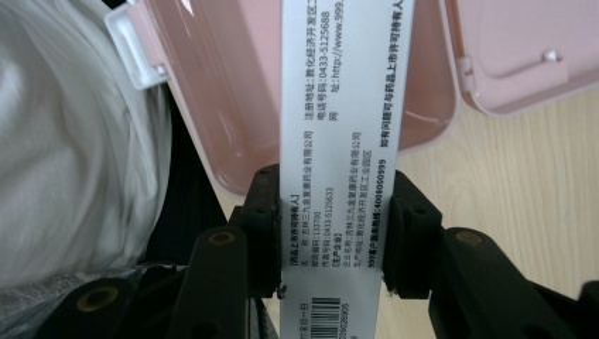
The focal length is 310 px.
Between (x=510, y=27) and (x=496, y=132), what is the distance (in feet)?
0.47

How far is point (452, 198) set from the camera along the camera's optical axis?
0.34m

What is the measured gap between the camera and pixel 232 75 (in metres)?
0.29

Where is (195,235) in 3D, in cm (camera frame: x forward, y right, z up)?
(40.0, -13.5, -8.6)

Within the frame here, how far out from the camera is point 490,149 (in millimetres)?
325

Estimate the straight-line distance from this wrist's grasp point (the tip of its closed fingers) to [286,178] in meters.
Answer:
0.03

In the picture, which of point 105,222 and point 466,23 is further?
point 105,222

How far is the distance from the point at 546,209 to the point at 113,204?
48.1cm

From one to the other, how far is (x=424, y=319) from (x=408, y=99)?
296 millimetres

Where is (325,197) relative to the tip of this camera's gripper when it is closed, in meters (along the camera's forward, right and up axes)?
(-0.029, -0.002, -0.001)

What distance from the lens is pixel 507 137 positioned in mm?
322

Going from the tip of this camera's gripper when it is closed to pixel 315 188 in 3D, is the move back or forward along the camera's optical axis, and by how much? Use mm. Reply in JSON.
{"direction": "back", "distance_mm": 30}

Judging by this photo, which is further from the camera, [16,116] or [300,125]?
[16,116]

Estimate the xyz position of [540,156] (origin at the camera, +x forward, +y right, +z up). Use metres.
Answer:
(0.329, 0.261, 0.014)

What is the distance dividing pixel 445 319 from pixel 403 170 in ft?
0.90

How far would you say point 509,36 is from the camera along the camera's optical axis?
0.20m

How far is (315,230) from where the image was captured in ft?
0.28

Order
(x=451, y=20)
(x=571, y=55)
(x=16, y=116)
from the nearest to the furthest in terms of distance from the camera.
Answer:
(x=451, y=20) → (x=571, y=55) → (x=16, y=116)

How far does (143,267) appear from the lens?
38.0 cm

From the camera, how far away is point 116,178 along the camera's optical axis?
323 millimetres

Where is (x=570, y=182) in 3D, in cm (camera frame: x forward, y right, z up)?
(34.0, 30.3, -1.6)

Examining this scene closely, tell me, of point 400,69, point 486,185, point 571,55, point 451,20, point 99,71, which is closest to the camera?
point 400,69

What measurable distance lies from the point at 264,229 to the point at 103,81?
1.035 ft

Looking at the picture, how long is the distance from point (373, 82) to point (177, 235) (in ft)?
1.26

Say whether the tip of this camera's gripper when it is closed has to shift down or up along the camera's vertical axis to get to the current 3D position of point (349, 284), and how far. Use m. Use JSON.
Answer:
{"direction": "down", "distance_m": 0.027}

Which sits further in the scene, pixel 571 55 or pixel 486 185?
pixel 486 185

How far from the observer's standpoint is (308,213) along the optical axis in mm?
85
